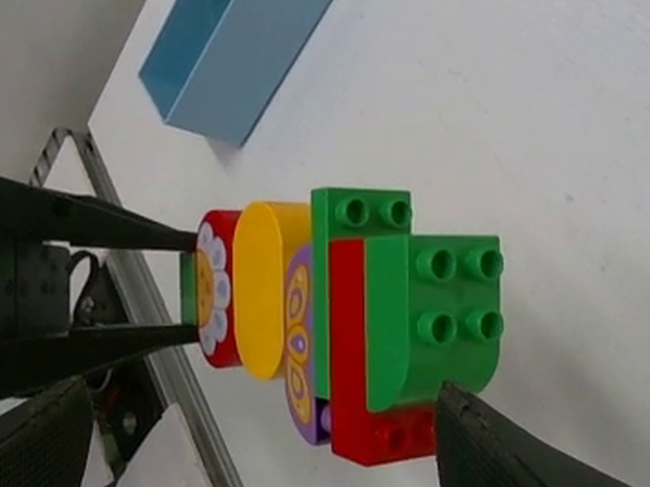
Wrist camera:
Q: If the centre marker had to be moved to sit on the green brick seen at (431, 286), should the marker go left or right?
A: right
Q: For someone opposite the camera, to bring the green brick seen at (431, 286) closer to the yellow rounded brick seen at (273, 231), should I say move it to your left or right?
A: right
